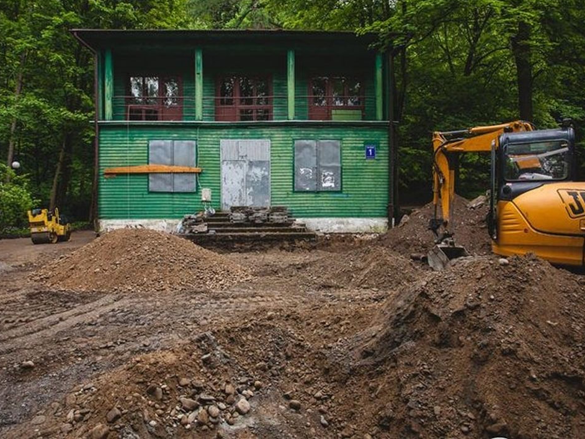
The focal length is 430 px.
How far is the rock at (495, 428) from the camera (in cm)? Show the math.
Opposite edges: (485, 429), (509, 429)
Real size: about 17.2 cm
Apparent size = 509 - 485 = 24 px
Depth = focal length * real size / apparent size = 430 * 17.2 / 24 = 308.2 cm
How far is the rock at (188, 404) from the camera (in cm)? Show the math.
Opposite edges: (179, 400), (199, 405)
Real size: about 17.3 cm
Apparent size = sqrt((199 - 179)^2 + (405 - 400)^2) = 21 px
Depth = focal length * real size / apparent size = 430 * 17.3 / 21 = 354.2 cm
